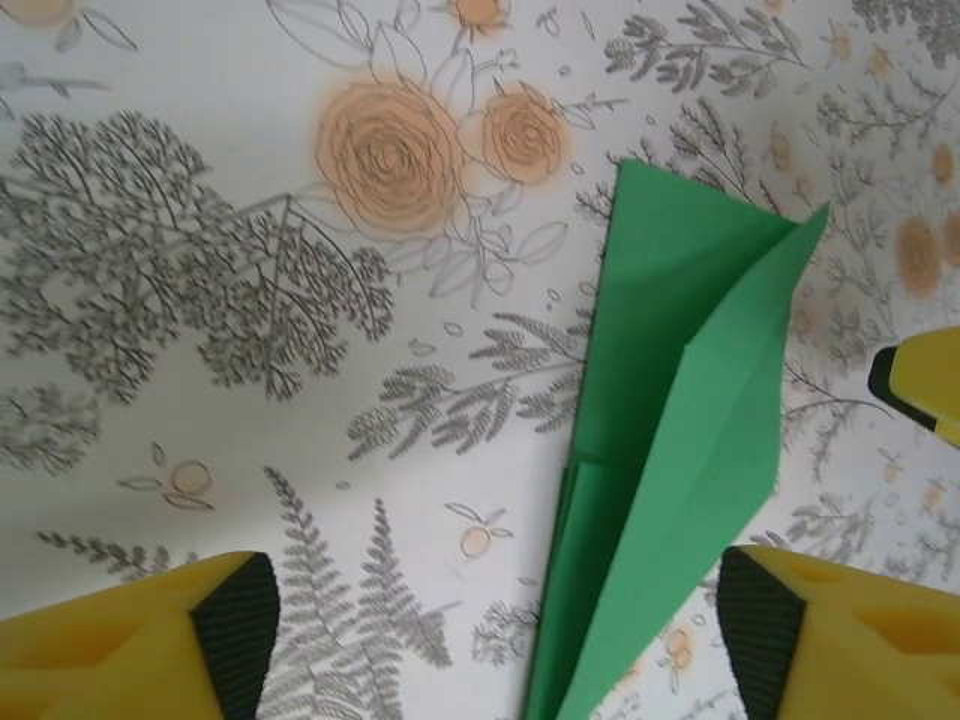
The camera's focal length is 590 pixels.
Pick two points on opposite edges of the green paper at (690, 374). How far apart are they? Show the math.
Physical size ≈ 15.5 cm
Edges: (639, 652), (723, 195)
Apparent size = √((723 - 639)² + (652 - 195)²) = 465 px
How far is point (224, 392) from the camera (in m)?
0.130
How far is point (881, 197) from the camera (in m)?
0.261
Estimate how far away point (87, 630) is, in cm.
7.1
